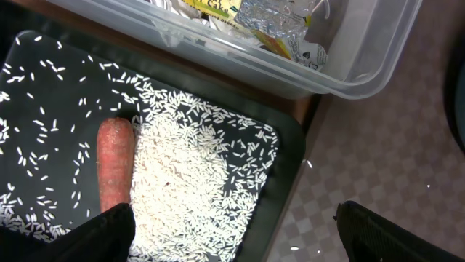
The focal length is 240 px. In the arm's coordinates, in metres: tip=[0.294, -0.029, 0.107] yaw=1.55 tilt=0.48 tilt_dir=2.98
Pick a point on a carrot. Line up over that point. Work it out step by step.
Carrot: at (115, 137)
Going straight down, the gripper lands at: (223, 172)
Gap right in the image ≈ -0.084 m
Gap up in the image ≈ 0.030 m
Image right, in the arm's axes = (cos(yaw), sin(yaw)) = (cos(1.55), sin(1.55)) = (0.021, 1.000)
Image up, in the arm's axes = (-sin(yaw), cos(yaw)) = (-1.000, 0.021)
Move = gap right · image right + gap up · image up = -0.084 · (0.021, 1.000) + 0.030 · (-1.000, 0.021) = (-0.032, -0.083) m
New position = tip + move = (0.294, -0.029) + (-0.032, -0.083) = (0.262, -0.112) m
Distance to move = √((-0.032)² + (-0.083)²) = 0.089 m
Lined up already (within 0.02 m)? 0.089 ≥ 0.02, so no
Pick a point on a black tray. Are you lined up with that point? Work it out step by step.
Black tray: at (19, 20)
Going straight down, the gripper lands at: (223, 172)
Gap right in the image ≈ -0.174 m
Gap up in the image ≈ 0.127 m
Image right, in the arm's axes = (cos(yaw), sin(yaw)) = (cos(1.55), sin(1.55)) = (0.021, 1.000)
Image up, in the arm's axes = (-sin(yaw), cos(yaw)) = (-1.000, 0.021)
Move = gap right · image right + gap up · image up = -0.174 · (0.021, 1.000) + 0.127 · (-1.000, 0.021) = (-0.131, -0.171) m
New position = tip + move = (0.294, -0.029) + (-0.131, -0.171) = (0.163, -0.200) m
Distance to move = √((-0.131)² + (-0.171)²) = 0.215 m
Lined up (within 0.02 m)? 0.215 ≥ 0.02, so no
